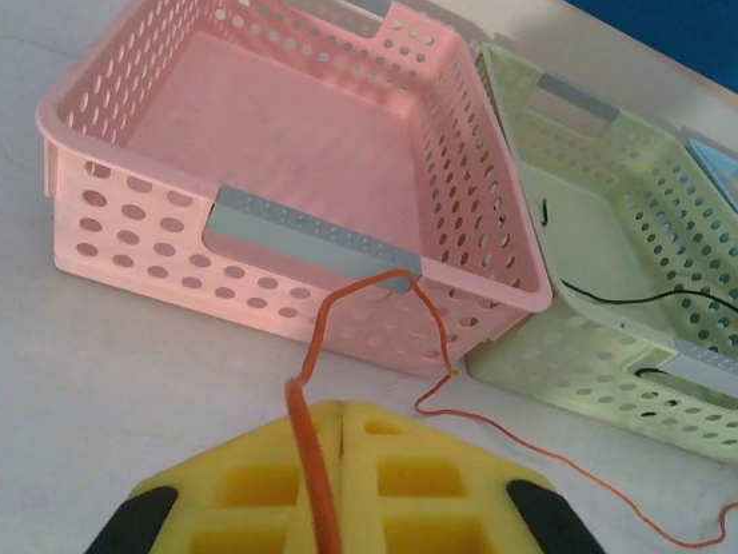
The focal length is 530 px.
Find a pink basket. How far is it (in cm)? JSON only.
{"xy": [255, 72], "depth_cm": 40.8}
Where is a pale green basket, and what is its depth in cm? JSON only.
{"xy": [641, 226], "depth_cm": 46.6}
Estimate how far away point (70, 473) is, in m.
0.18
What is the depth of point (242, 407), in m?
0.22
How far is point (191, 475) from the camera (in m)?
0.07
